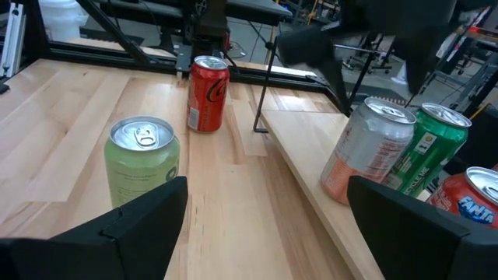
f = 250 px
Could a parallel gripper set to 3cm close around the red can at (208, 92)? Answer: No
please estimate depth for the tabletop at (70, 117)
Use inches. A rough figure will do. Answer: The camera is 16in from the tabletop at (70, 117).
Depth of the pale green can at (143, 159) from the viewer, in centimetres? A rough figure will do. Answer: Looks like 21cm.
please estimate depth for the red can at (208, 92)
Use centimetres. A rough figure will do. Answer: Approximately 41cm.
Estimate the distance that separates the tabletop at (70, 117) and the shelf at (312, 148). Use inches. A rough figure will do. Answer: Just about 16in.
